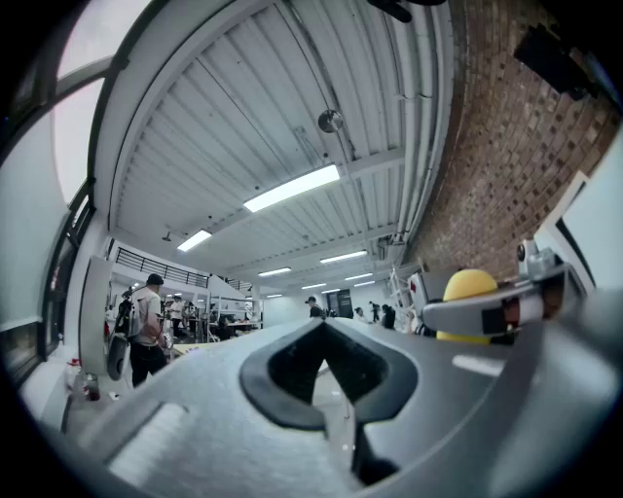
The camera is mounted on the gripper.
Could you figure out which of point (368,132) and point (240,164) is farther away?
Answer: Point (240,164).
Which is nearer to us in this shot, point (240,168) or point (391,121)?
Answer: Point (391,121).
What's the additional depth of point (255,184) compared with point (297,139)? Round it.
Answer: 0.4 meters.
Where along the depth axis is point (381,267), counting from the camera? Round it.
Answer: 4.5 meters.
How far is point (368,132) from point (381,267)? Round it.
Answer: 4.1 meters.
